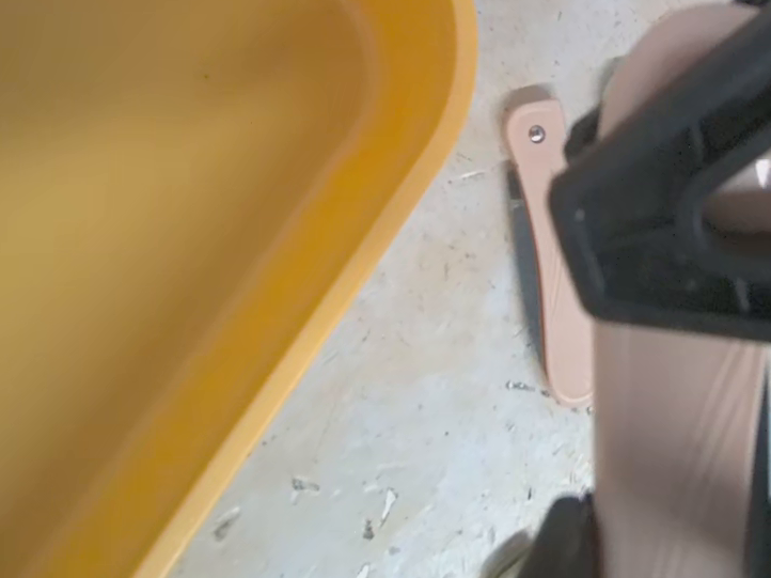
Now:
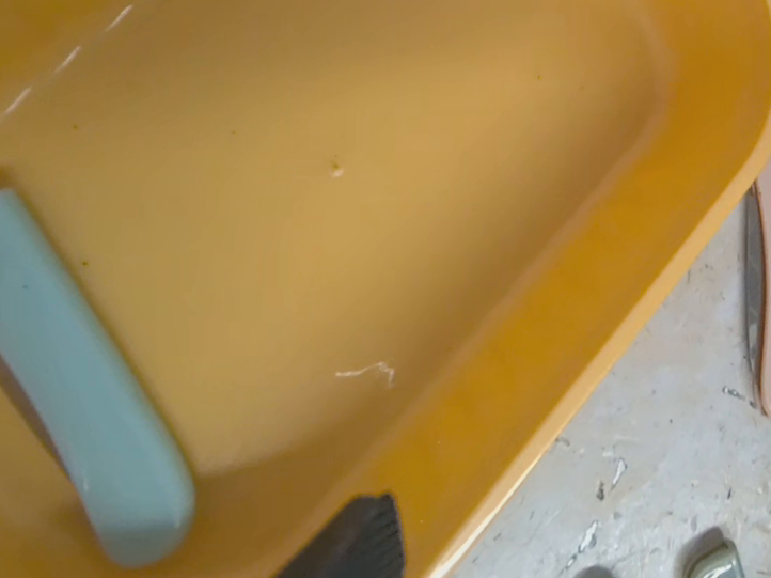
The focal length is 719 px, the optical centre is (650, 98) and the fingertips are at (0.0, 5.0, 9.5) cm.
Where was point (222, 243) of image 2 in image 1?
out of view
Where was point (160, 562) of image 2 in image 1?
out of view
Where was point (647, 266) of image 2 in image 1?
[321, 283]
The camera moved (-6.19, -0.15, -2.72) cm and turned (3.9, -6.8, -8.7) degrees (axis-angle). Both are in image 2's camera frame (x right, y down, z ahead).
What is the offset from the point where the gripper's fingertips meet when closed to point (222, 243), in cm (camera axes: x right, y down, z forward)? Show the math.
Match in image 1: out of view, so can't triangulate
Depth ~ 20.3 cm
Right of the camera ~ -12.1 cm
Down from the camera ~ 3.8 cm
From the fingertips = (right, down, depth) - fingertips = (-12.1, 3.8, 20.3) - (0.0, 5.0, 9.5) = (-12.1, -1.2, 10.8) cm
Between the fingers? no
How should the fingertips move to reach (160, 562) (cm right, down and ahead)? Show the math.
Match in image 1: out of view, so can't triangulate
Depth ~ 19.0 cm
Right of the camera ~ -13.1 cm
Down from the camera ~ 11.5 cm
From the fingertips = (right, down, depth) - fingertips = (-13.1, 11.5, 19.0) - (0.0, 5.0, 9.5) = (-13.1, 6.5, 9.5) cm
Between the fingers? no
